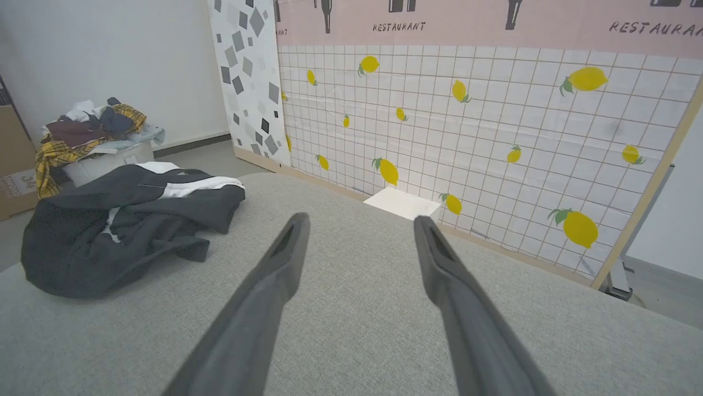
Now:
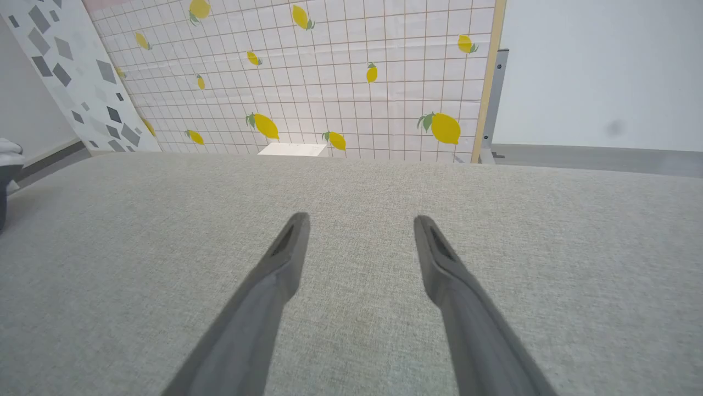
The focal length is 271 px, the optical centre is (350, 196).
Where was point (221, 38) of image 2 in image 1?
[378, 91]
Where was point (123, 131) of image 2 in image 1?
[267, 140]
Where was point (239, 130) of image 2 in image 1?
[363, 167]
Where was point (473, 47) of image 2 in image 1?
[639, 160]
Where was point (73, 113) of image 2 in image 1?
[234, 115]
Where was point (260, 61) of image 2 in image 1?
[406, 118]
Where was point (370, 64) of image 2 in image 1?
[515, 146]
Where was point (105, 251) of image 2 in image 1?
[313, 285]
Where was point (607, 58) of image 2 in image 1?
out of view
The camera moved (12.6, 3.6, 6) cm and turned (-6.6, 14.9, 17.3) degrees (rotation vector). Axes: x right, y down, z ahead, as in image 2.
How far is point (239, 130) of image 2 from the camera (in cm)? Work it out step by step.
Match in image 1: (363, 167)
Lens distortion: small
With the camera's turn undone = (363, 167) rotated by (6.6, -14.9, -17.3) degrees = (278, 142)
Disparity in x = 278 − 239 = 39 px
Pixels from centre = 278 − 350 = -72 px
Depth = (focal length × move right − pixels from centre × move ahead) / disparity = (271 × 12.6 − (-72) × 6) / 39 = (3414.6 − (-432)) / 39 = 3846.6 / 39 = 98.6 cm
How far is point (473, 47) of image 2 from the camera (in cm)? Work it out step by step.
Match in image 1: (639, 160)
Lens distortion: too large to triangulate
Depth by eye ≈ 63.4 cm
